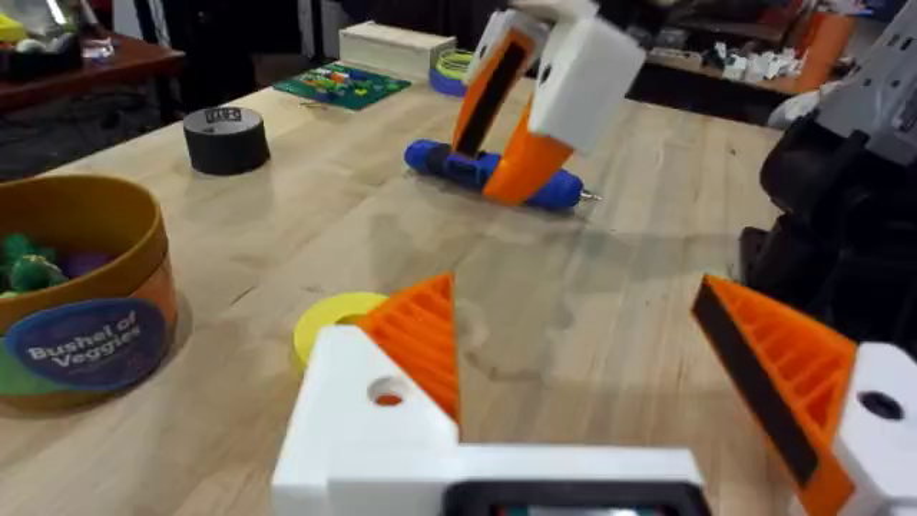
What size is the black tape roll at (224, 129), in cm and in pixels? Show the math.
Real size ≈ 8.1 cm
Edge pixels: (187, 148), (263, 133)
Size in pixels = √((263 - 187)² + (148 - 133)²) = 77 px
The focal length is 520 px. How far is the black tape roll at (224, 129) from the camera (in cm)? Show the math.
Depth = focal length × real size / size in pixels = 520 × 8.1 / 77 = 54.7 cm
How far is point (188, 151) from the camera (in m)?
0.62
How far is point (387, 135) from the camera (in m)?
0.71
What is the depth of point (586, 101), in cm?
24.0
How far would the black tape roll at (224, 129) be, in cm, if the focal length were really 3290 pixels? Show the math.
Depth = focal length × real size / size in pixels = 3290 × 8.1 / 77 = 346.1 cm
